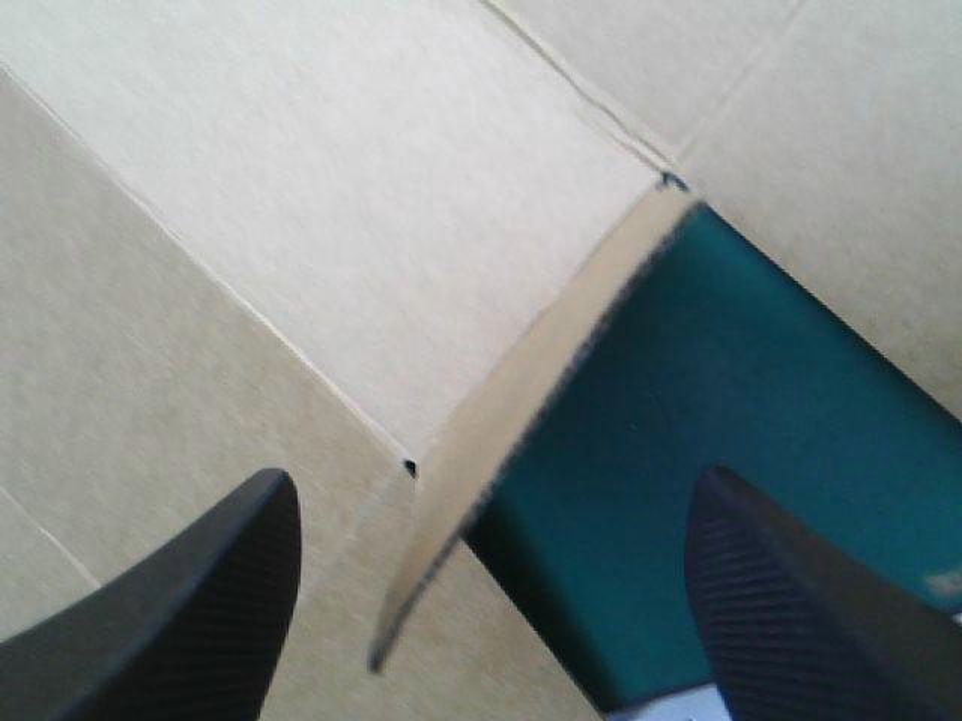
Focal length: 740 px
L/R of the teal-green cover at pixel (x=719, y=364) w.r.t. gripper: Right.
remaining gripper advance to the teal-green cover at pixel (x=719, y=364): 0.06 meters.
